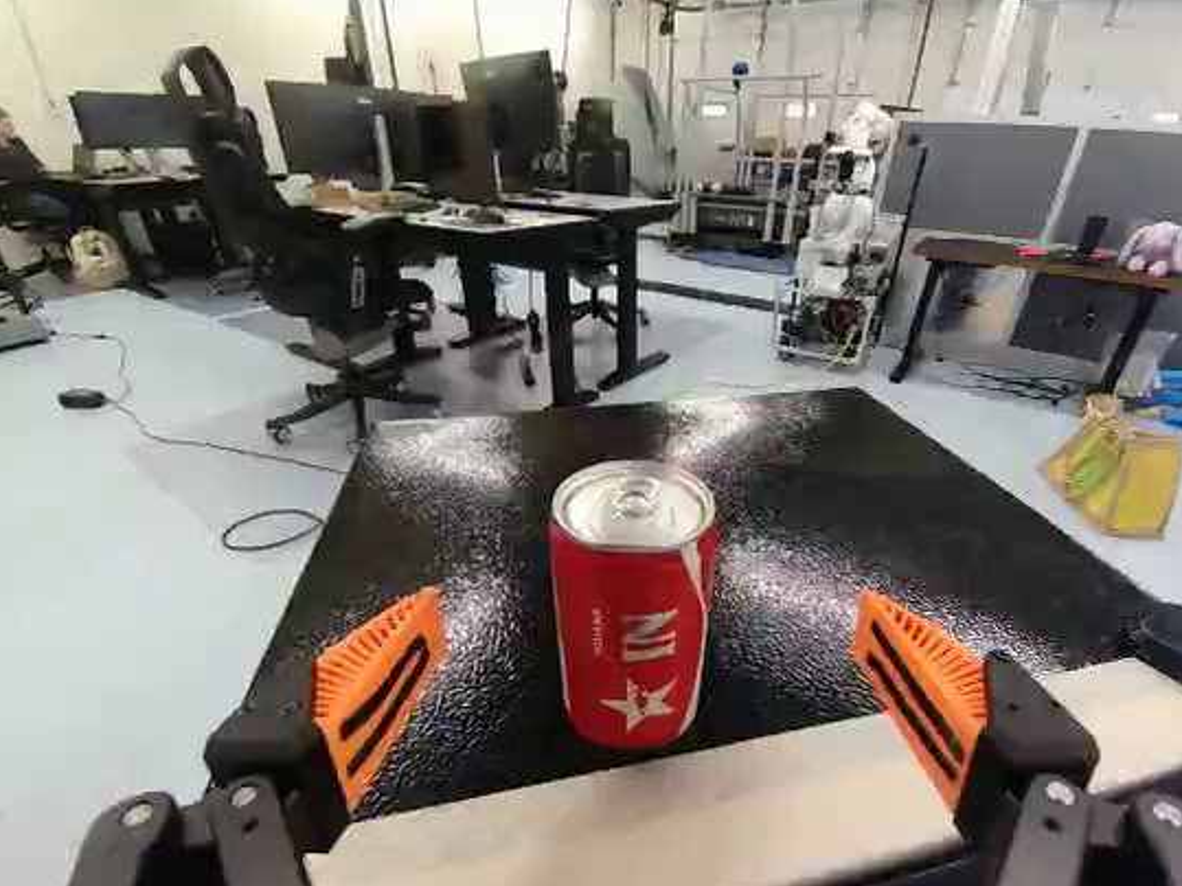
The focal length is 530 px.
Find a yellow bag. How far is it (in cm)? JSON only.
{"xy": [1121, 474], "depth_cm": 164.2}
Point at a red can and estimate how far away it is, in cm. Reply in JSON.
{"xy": [632, 615], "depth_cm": 17.2}
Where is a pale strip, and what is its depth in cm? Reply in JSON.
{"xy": [650, 841], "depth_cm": 18.2}
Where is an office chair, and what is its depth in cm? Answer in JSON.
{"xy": [288, 242], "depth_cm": 156.8}
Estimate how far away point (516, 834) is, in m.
0.183
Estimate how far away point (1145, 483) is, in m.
1.632
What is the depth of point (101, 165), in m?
3.723
